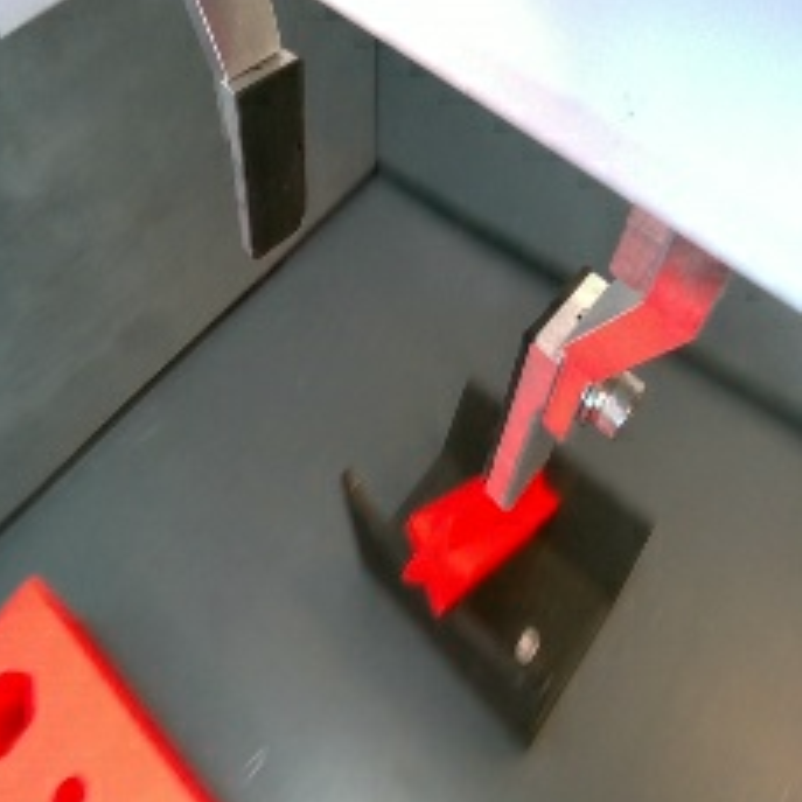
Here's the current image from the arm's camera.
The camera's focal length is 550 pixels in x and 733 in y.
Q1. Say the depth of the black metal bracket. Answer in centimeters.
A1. About 29.0 centimetres.

